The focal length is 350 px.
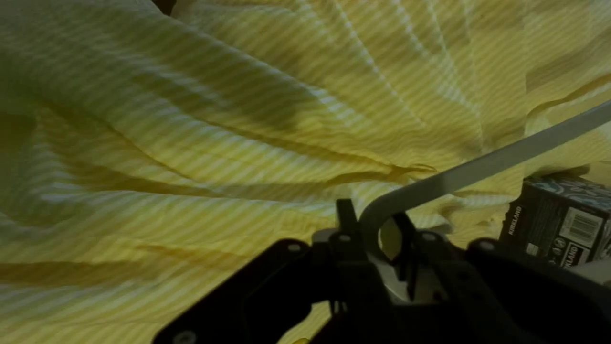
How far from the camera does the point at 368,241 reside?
15.2cm

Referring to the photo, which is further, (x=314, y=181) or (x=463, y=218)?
(x=463, y=218)

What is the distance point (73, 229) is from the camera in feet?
0.701

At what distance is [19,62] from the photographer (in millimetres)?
235

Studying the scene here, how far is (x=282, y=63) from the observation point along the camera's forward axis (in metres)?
0.252

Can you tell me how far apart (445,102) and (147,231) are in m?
0.245

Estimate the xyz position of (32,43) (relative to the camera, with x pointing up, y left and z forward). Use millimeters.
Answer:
(88, 186, 236)

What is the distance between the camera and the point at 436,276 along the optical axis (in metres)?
0.098

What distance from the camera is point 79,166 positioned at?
22.9 centimetres

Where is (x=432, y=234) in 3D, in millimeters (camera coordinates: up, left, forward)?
(-22, -46, 130)

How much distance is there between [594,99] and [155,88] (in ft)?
1.673

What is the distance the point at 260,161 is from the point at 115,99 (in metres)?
0.101

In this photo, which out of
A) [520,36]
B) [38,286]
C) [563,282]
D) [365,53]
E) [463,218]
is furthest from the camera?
[463,218]

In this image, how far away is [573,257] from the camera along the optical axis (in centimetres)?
42.4

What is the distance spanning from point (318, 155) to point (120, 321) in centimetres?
17.5

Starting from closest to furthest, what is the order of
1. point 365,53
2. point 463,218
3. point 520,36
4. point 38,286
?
point 38,286, point 365,53, point 520,36, point 463,218

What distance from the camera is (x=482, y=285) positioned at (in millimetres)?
93

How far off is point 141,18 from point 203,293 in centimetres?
18.7

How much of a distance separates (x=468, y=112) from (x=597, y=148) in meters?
0.299

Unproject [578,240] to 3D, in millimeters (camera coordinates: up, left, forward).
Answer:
(-78, -321, 417)

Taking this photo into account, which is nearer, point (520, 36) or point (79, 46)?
point (79, 46)

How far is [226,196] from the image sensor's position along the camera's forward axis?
9.37 inches

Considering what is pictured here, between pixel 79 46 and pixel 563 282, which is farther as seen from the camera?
pixel 79 46
